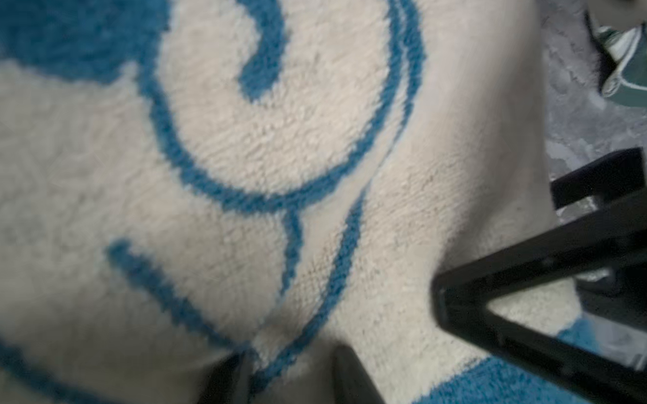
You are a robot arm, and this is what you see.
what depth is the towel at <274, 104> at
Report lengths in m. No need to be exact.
0.07 m

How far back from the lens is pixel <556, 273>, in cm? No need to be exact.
10 cm

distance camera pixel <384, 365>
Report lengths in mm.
106 mm

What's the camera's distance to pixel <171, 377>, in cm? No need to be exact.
8 cm

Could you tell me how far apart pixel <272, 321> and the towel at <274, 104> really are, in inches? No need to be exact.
2 in

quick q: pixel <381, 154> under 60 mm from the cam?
no

